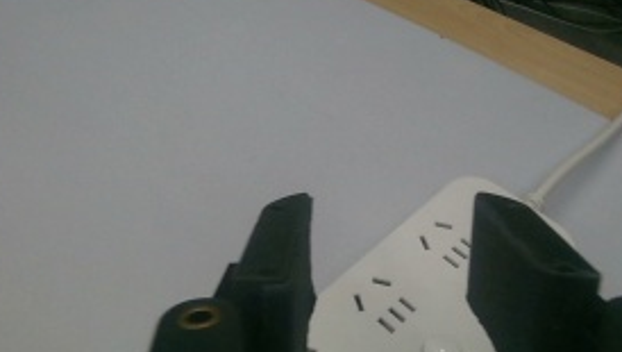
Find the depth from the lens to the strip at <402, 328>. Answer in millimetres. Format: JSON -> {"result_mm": 187}
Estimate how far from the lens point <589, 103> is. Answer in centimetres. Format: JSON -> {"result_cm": 34.0}
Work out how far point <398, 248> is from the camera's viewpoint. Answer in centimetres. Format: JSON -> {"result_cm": 21.2}
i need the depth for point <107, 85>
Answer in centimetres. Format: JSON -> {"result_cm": 34.3}
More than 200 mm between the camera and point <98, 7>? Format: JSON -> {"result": true}
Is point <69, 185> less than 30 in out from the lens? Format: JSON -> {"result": true}
